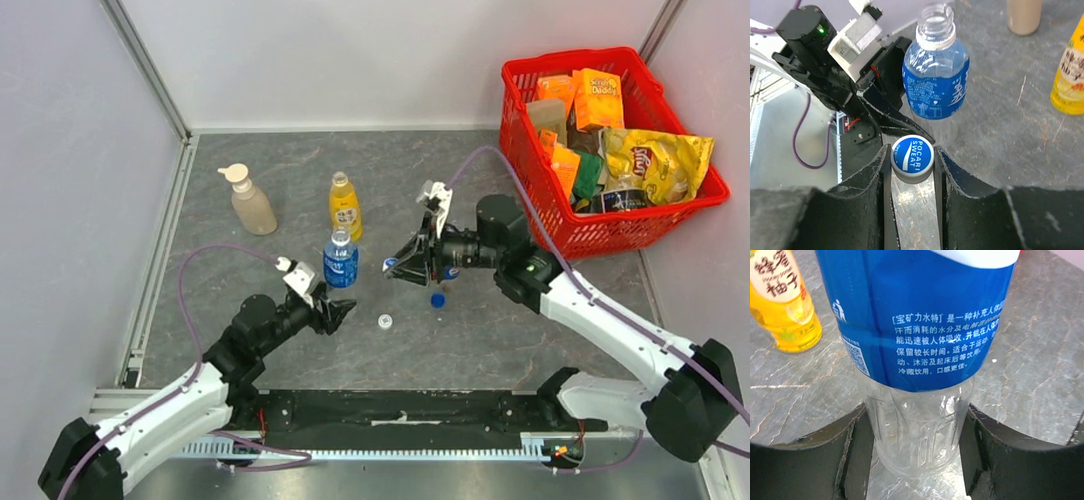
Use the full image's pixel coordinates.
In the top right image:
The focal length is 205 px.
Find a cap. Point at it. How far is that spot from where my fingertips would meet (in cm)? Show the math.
Where the fingertips would meet: pixel (913, 149), depth ≈ 14.9 cm
Cap: pixel (912, 155), depth ≈ 12.6 cm
Ahead = object depth - fingertip depth = 12.6 - 14.9 = -2.3 cm
Right of the fingertips ≈ 0.0 cm
Down from the fingertips ≈ 0.1 cm
Total distance = √(ahead² + right² + down²) = √((-2.3)² + 0.0² + 0.1²) = 2.3 cm
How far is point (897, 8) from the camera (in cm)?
65.1
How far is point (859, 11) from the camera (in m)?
0.215
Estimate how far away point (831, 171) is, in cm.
49.6
